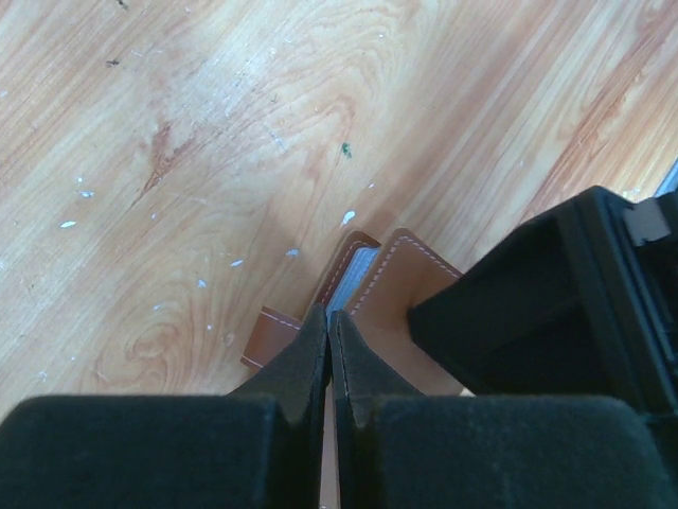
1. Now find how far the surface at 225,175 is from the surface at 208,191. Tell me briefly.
roughly 0.008m
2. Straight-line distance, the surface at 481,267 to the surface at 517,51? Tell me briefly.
About 0.121m.
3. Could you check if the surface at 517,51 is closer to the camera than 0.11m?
no
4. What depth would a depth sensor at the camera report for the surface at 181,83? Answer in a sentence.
It's roughly 0.149m from the lens.
